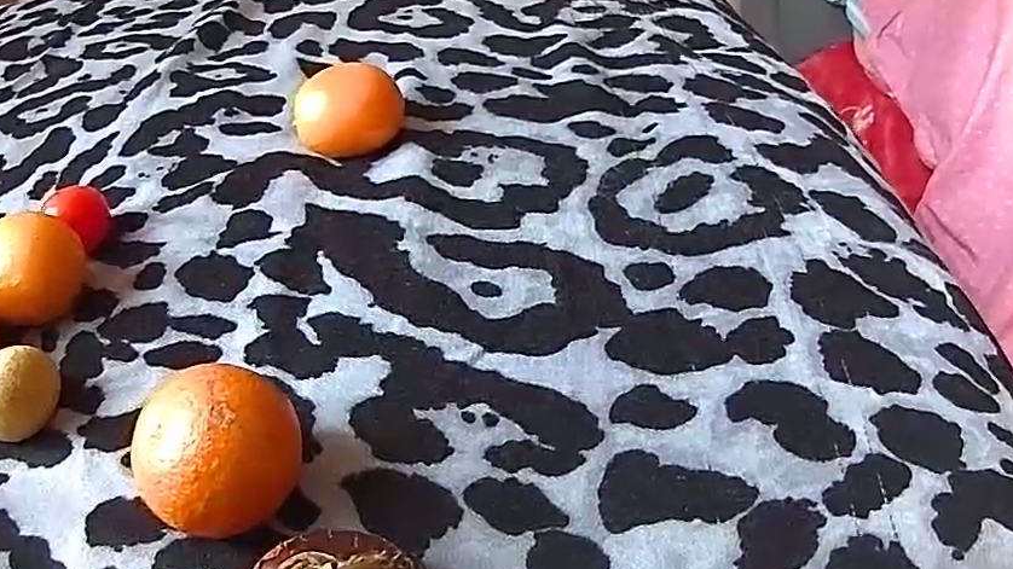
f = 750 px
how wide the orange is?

40 mm

